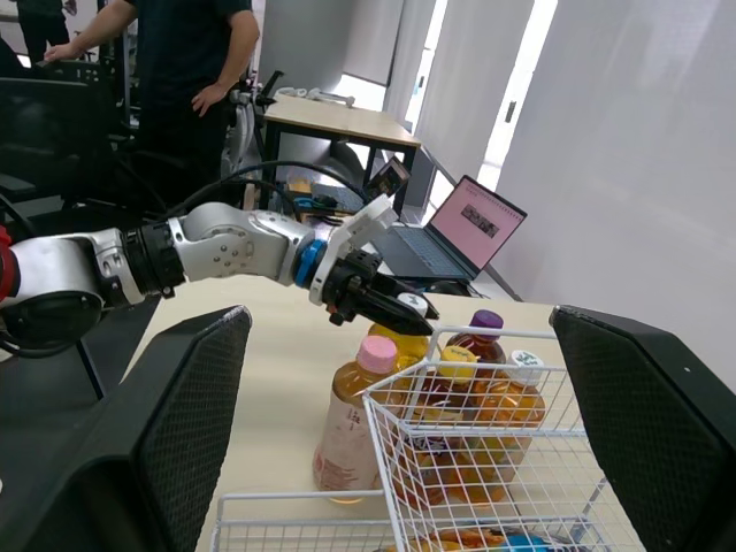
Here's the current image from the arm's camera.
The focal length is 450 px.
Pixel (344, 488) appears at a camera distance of 38 cm.
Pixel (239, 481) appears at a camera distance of 40 cm.
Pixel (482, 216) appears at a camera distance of 124 cm.
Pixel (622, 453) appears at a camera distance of 8 cm.
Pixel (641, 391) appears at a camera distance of 7 cm.
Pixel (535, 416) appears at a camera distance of 38 cm.
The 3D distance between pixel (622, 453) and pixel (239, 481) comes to 39 cm.
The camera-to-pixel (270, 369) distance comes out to 52 cm.
